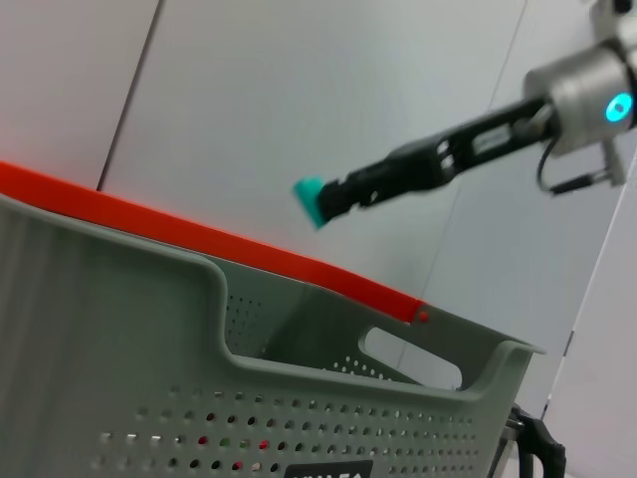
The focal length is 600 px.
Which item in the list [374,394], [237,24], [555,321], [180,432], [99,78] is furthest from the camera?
[555,321]

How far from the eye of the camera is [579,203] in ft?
2.98

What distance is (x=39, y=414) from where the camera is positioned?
220 millimetres

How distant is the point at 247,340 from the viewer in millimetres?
556

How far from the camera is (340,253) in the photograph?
2.068 feet

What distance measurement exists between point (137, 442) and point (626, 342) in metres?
0.85

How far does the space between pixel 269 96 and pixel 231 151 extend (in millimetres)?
62

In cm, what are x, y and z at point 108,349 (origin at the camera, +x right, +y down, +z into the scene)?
(-7.5, 3.9, 22.6)

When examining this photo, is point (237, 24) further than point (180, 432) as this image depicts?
Yes

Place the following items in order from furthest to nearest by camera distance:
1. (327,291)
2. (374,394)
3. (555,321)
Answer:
1. (555,321)
2. (327,291)
3. (374,394)

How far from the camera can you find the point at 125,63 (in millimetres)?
454

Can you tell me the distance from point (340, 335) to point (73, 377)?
14.25 inches

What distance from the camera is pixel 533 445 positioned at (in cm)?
55.5

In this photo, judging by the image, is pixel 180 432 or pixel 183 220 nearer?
pixel 180 432

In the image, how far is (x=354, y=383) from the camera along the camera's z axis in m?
0.29

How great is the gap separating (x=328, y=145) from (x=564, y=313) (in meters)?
0.56

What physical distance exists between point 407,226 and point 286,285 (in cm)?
18.7

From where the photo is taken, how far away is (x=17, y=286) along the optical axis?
215mm

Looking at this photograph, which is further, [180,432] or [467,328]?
[467,328]

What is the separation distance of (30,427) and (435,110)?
1.832 ft

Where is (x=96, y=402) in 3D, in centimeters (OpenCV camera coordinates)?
(-8.0, 6.0, 22.8)

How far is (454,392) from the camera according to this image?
34.7cm

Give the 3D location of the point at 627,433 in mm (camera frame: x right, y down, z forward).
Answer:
(451, 273, 873)
